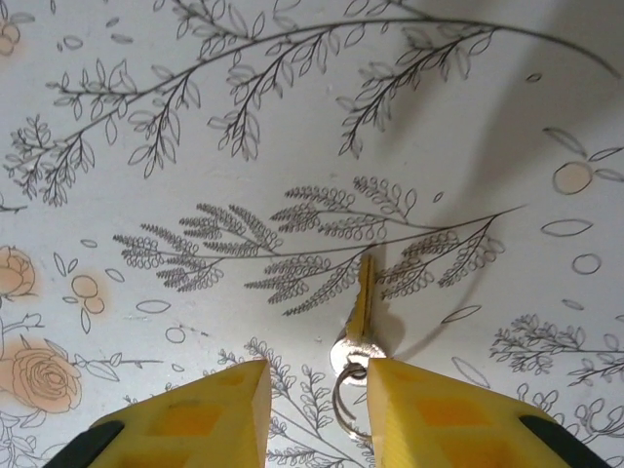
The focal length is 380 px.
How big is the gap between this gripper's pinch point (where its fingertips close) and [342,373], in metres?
0.02

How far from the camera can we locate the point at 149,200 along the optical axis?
0.11 meters

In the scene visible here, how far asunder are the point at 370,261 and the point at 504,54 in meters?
0.06

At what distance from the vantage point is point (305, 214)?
10.2cm

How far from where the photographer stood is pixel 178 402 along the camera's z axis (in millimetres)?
71

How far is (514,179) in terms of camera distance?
0.305ft

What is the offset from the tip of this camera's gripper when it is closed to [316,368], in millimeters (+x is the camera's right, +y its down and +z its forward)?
(-1, 5, 21)

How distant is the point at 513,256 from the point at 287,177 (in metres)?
0.06

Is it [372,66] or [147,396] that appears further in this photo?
[147,396]

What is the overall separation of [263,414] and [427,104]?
8.2 centimetres

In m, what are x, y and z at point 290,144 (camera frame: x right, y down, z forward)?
(-0.006, -0.023, 0.098)

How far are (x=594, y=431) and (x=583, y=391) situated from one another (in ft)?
0.04

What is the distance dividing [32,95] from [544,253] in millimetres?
144

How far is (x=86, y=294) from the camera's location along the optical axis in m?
0.12

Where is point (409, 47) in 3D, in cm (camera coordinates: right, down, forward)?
(2.2, -4.4, 8.9)

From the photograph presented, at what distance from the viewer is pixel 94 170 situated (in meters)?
0.11

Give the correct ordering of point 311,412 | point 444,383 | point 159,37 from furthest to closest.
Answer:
1. point 311,412
2. point 159,37
3. point 444,383

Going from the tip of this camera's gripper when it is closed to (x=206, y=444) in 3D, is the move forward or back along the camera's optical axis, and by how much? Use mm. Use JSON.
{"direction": "back", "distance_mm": 35}

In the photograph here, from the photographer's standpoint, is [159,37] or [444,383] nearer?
[444,383]

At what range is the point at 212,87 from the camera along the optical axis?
0.10 metres

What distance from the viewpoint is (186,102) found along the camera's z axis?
0.326ft

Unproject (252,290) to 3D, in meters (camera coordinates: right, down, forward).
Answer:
(-0.018, 0.016, 0.110)

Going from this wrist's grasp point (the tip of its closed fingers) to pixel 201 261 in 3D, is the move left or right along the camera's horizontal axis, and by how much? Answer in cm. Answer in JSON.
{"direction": "left", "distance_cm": 3.4}

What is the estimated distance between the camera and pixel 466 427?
0.06 m

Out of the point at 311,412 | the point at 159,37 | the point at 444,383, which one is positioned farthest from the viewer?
the point at 311,412

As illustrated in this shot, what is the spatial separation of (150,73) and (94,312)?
0.247 ft
